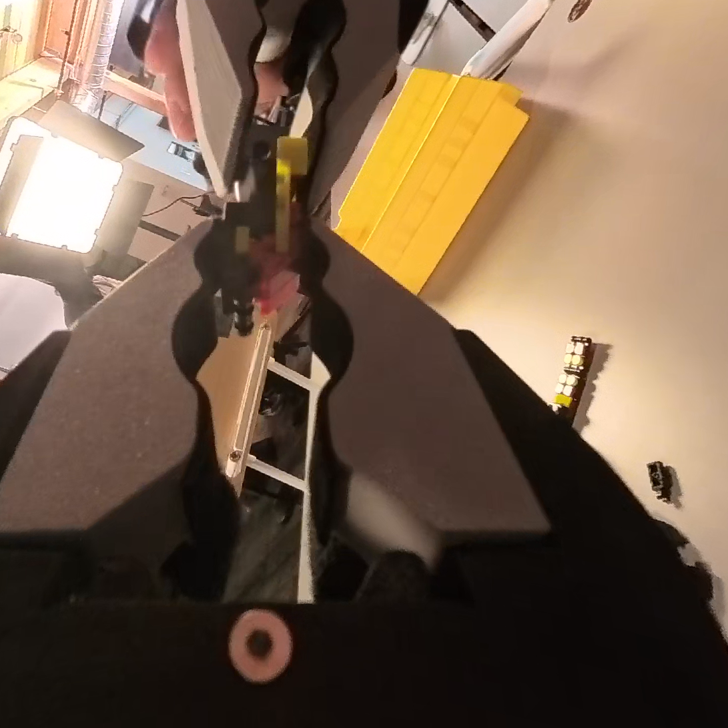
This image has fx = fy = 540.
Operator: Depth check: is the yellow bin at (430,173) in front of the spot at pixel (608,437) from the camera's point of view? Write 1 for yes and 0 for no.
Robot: 0
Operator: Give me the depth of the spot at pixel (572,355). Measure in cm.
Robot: About 44.5 cm
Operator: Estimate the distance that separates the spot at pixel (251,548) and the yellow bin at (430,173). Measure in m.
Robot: About 3.093 m
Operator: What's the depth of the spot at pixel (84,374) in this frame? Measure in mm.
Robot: About 80 mm
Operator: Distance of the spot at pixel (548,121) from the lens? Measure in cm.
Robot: About 59.9 cm
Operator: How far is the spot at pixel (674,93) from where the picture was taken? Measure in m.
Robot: About 0.454 m
